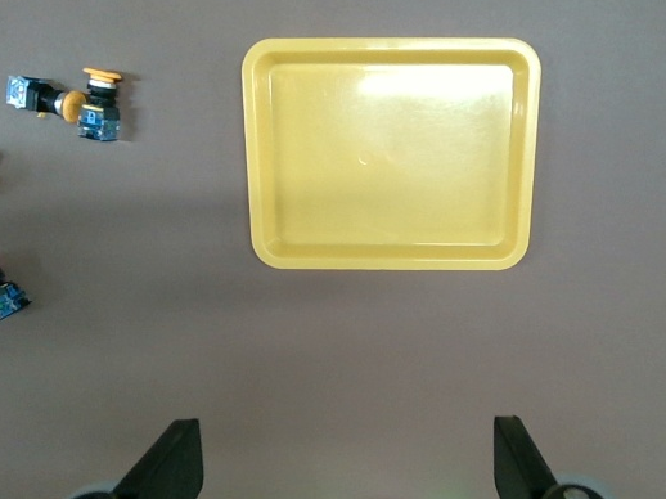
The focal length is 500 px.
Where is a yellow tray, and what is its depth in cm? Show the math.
Position in the image: (390, 251)
Edge pixels: (246, 153), (535, 153)
Size in the image = 535 - 246 = 289 px
True size ~ 33.6 cm
Distance from the camera = focal length * true size / size in the image = 500 * 33.6 / 289 = 58.1 cm
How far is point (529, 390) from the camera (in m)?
0.662
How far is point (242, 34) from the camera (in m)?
0.574
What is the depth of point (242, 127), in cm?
59.8
